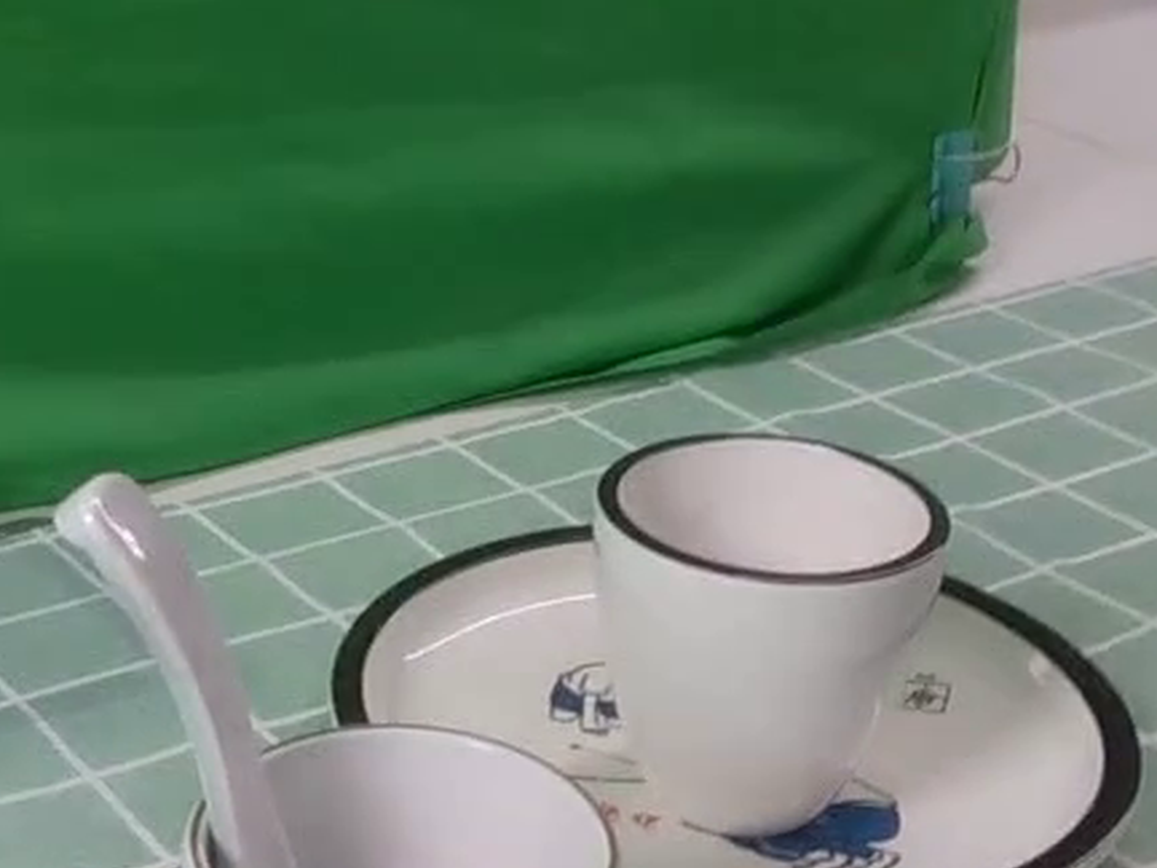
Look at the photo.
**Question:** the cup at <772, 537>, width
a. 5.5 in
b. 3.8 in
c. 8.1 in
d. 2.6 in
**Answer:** d

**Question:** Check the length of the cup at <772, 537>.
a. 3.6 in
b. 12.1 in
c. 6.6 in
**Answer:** a

